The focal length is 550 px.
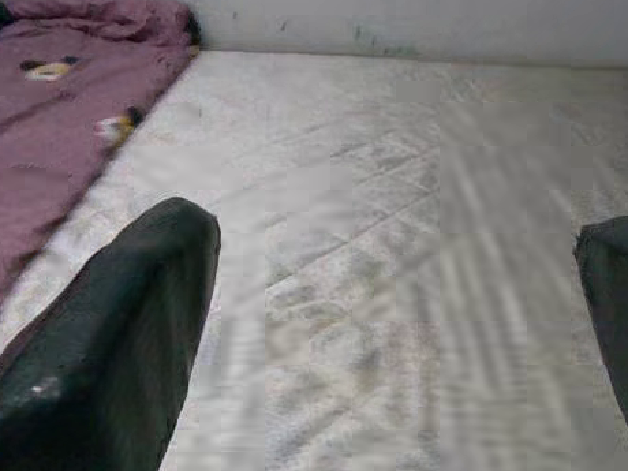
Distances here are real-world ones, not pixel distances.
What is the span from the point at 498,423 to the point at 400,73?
3.138ft

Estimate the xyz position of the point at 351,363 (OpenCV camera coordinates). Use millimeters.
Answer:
(39, 130, 574)

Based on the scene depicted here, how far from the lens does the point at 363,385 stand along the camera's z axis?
21.73 inches

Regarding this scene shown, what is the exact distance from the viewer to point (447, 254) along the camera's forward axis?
722 mm

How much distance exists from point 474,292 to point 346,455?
0.876ft

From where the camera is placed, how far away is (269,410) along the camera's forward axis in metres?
0.530

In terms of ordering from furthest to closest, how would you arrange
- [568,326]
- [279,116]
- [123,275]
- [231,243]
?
1. [279,116]
2. [231,243]
3. [568,326]
4. [123,275]

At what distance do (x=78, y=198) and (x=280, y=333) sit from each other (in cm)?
39.9

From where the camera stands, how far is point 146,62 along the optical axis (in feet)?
3.882

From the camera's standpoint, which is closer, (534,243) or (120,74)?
(534,243)

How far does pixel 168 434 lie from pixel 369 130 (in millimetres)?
971

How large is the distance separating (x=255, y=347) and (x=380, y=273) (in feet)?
0.609

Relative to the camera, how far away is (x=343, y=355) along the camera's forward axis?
0.583 meters

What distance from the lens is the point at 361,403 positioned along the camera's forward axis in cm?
53.4

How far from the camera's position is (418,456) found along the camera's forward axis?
48.9cm

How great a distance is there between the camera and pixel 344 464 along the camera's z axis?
1.589 ft

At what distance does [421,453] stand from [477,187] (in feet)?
1.602

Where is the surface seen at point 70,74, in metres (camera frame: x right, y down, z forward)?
(-0.482, -0.321, 1.121)

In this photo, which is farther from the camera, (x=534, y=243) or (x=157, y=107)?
(x=157, y=107)

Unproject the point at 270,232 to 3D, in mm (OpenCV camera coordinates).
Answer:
(-57, -4, 757)

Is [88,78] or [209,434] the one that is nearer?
[209,434]

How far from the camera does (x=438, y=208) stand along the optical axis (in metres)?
0.814

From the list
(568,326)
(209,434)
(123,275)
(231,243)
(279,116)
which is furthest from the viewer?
(279,116)
